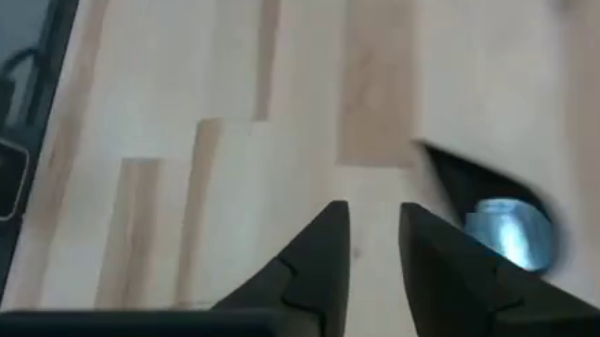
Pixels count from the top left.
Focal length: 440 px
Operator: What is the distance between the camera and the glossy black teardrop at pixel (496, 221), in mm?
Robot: 239 mm.
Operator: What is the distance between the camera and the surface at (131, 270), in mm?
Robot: 269 mm.
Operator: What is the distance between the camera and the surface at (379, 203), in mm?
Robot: 255 mm.
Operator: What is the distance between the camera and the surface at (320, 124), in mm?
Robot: 272 mm.
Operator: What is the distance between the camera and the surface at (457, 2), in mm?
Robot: 278 mm.
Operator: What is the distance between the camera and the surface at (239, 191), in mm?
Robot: 270 mm.
